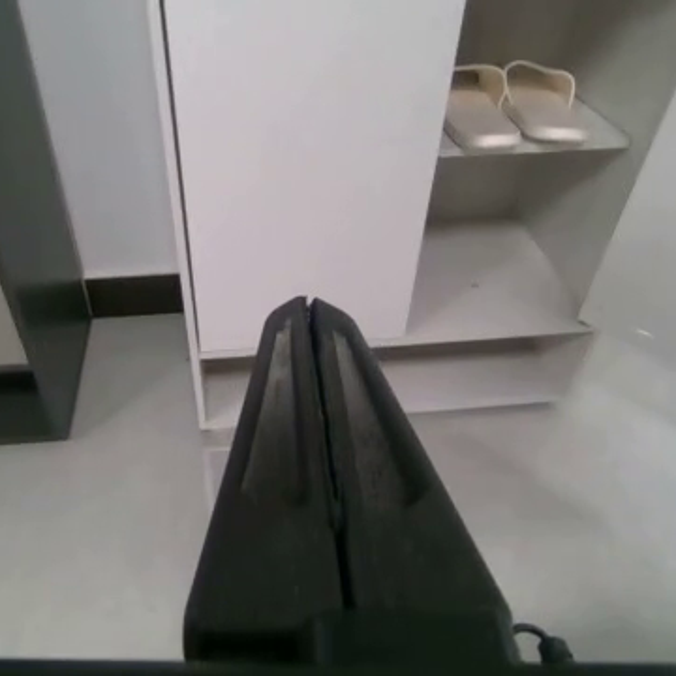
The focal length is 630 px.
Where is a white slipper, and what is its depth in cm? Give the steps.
Pixel: (537, 102)
Endpoints: (504, 101), (571, 101)
Apparent size = 571 − 504 = 67 px
Real size ≈ 7.5 cm
Distance from the camera = focal length × real size / apparent size = 630 × 7.5 / 67 = 70.5 cm
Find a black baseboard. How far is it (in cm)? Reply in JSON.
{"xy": [124, 297], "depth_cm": 95.8}
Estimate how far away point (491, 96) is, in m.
0.69
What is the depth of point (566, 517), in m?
0.71
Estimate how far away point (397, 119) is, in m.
0.54
